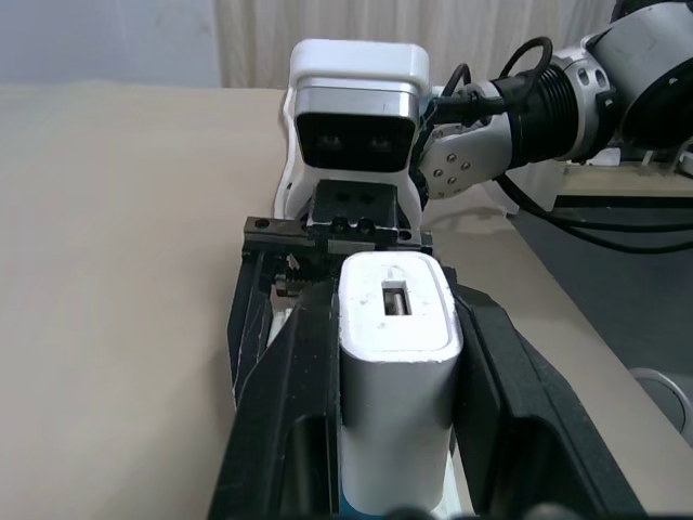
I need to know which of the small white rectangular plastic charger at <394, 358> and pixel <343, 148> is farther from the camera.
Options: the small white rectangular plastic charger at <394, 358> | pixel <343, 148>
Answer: pixel <343, 148>
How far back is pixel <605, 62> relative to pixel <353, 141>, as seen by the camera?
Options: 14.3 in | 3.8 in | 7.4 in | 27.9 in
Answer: 3.8 in
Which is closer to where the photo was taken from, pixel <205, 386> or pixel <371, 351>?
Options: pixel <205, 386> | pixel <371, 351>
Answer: pixel <371, 351>
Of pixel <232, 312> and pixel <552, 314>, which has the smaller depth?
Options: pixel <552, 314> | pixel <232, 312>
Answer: pixel <232, 312>
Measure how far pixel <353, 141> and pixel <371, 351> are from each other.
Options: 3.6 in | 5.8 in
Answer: 3.6 in
